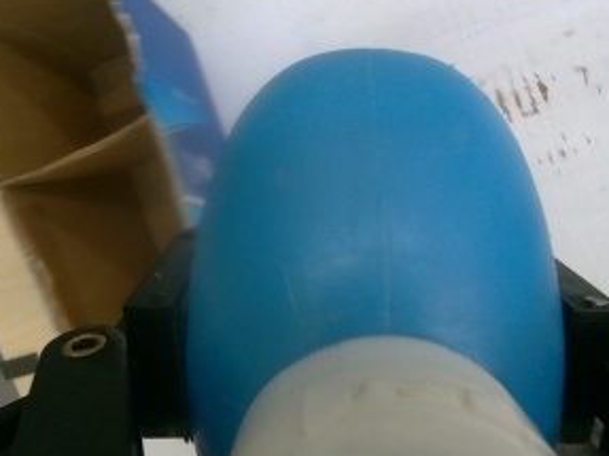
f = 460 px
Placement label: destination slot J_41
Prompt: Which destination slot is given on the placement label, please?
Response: The destination slot given is J_41.

Prompt: Is it the case that the spot at pixel [484, 62] is closer to the camera than the spot at pixel [75, 302]?
Response: No.

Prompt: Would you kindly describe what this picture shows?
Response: A close-up view shows a smooth, rounded blue plastic object with a whitish end between black gripper parts, with an open cardboard box beside it and a pale, marked surface behind.

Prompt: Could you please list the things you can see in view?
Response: Blue plastic object with white end, open cardboard box, black gripper parts

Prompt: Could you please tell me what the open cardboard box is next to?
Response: The open cardboard box is next to a rounded blue plastic object.

